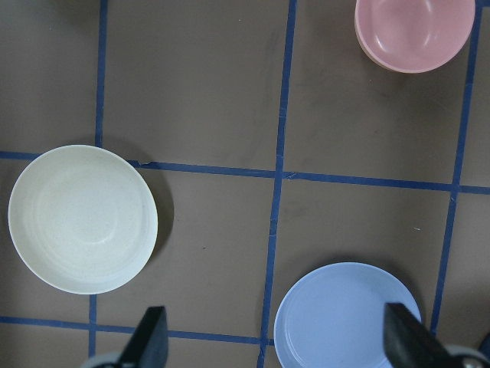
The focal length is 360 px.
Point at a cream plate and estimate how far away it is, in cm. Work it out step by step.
Pixel: (83, 218)
Opposite edges: (8, 220), (157, 220)
Span in the image = 157 - 8 = 149 px
Actual span ≈ 20.0 cm
Depth = focal length * actual span / span in the image = 360 * 20.0 / 149 = 48.3 cm
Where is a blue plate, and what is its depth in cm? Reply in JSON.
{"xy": [349, 316], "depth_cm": 49.9}
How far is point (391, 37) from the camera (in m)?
0.451
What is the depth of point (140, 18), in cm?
46.5
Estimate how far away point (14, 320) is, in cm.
51.5
